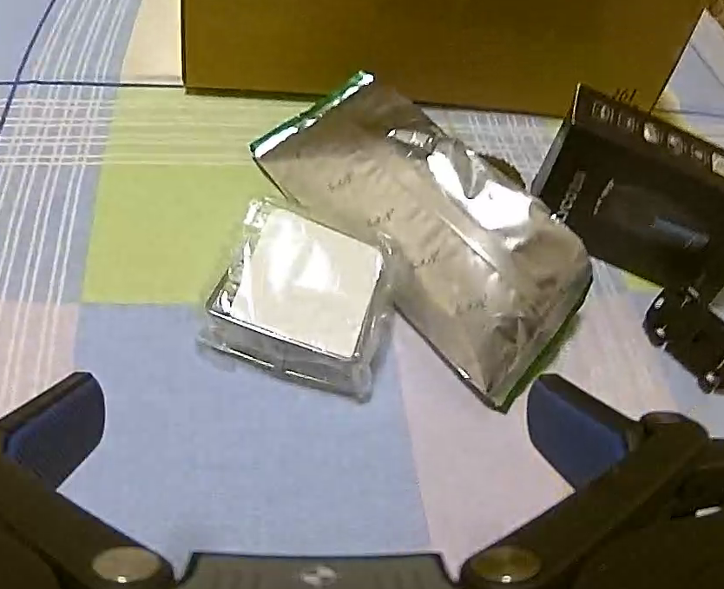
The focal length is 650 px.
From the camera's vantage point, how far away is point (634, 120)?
1.087ft

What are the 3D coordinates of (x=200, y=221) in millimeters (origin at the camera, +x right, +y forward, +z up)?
(-88, 347, 40)

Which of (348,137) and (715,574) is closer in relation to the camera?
(715,574)

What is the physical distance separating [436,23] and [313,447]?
10.29 inches

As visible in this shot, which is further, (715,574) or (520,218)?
(520,218)

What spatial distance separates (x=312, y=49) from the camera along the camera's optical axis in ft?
1.26

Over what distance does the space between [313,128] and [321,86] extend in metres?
0.06

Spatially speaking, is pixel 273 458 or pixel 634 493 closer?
pixel 634 493

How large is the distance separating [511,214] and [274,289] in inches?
4.70

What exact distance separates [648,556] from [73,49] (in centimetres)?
46.9

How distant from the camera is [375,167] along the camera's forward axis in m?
0.33

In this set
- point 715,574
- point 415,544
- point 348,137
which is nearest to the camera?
point 715,574

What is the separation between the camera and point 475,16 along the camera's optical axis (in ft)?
1.23

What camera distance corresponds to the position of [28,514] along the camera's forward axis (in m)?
0.07

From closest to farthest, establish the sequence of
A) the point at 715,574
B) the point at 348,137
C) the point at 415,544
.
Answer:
the point at 715,574 < the point at 415,544 < the point at 348,137

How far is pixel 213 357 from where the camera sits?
30.1 centimetres

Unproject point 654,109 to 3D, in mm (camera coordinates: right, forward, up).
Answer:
(249, 491, 148)

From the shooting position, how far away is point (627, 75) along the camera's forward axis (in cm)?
42.0

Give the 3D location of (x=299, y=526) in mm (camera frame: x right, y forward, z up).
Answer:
(-25, 262, -99)

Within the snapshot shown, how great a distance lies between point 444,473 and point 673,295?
16.7cm

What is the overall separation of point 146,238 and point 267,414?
0.394 feet

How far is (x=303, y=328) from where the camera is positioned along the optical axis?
285mm

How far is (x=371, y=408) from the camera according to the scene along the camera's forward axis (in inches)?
11.87
